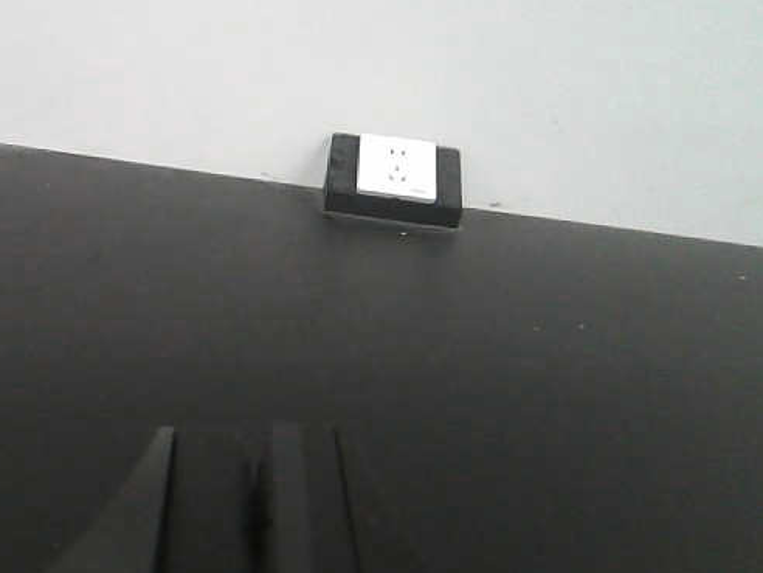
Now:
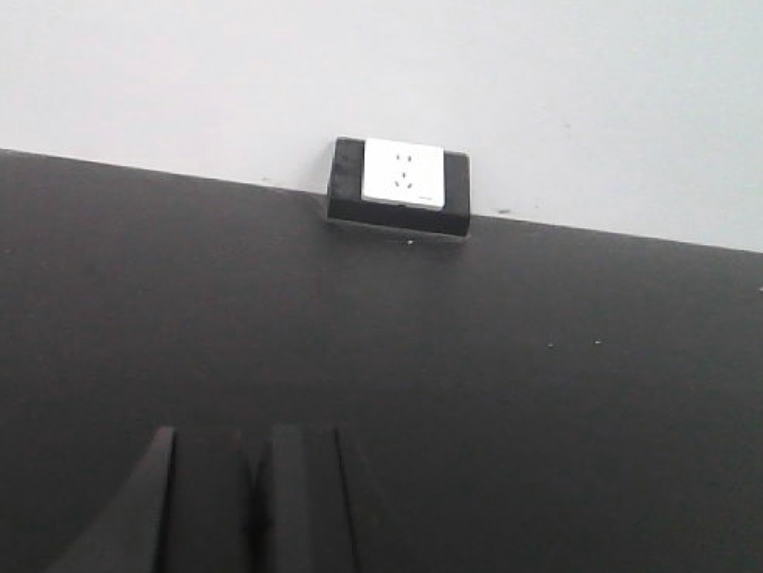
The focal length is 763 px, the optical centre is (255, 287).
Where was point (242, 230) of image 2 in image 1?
[242, 222]
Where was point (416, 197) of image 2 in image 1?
[409, 190]
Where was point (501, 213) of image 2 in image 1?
[492, 206]
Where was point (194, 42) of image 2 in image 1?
[195, 41]
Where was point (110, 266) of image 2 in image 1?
[116, 255]
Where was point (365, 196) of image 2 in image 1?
[360, 189]
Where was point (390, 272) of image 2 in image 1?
[384, 262]
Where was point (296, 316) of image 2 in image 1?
[295, 302]
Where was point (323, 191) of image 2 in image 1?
[320, 185]
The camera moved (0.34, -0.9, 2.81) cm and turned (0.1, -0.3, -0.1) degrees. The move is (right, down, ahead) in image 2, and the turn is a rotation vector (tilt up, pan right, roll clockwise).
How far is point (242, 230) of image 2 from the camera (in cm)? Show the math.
Match in image 1: (242, 222)
Lens distortion: small
Corrected for the turn = (242, 222) rotated by (-0.1, 0.3, 0.1) degrees = (246, 223)
Shift in y = 223 − 230 = -7 px, too small to triangulate
Depth by eye ≈ 74.1 cm
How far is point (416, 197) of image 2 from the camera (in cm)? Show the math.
Match in image 1: (409, 190)
Lens distortion: small
Corrected for the turn = (409, 190) rotated by (-0.1, 0.3, 0.1) degrees = (413, 192)
Shift in y = 192 − 197 = -5 px, too small to triangulate
Depth by eye ≈ 79.6 cm
